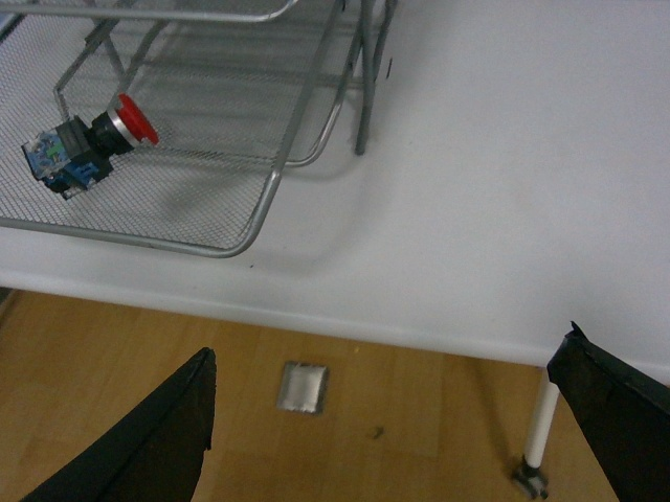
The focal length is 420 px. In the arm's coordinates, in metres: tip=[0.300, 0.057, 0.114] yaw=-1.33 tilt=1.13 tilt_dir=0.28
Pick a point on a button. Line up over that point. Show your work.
Button: pixel (89, 141)
Where the gripper would land: (368, 468)
Offset right in the picture ≈ -0.182 m
Offset up in the picture ≈ 0.181 m
Picture right, in the arm's axes = (cos(yaw), sin(yaw)) = (cos(-1.33), sin(-1.33)) = (0.238, -0.971)
Picture up, in the arm's axes = (-sin(yaw), cos(yaw)) = (0.971, 0.238)
Move = offset right × picture right + offset up × picture up = -0.182 × (0.238, -0.971) + 0.181 × (0.971, 0.238) = (0.132, 0.220) m
Target = tip + move = (0.300, 0.057) + (0.132, 0.220) = (0.432, 0.277) m
Distance to move = √(0.132² + 0.220²) = 0.257 m
Already lined up (within 0.02 m)? 0.257 ≥ 0.02, so no
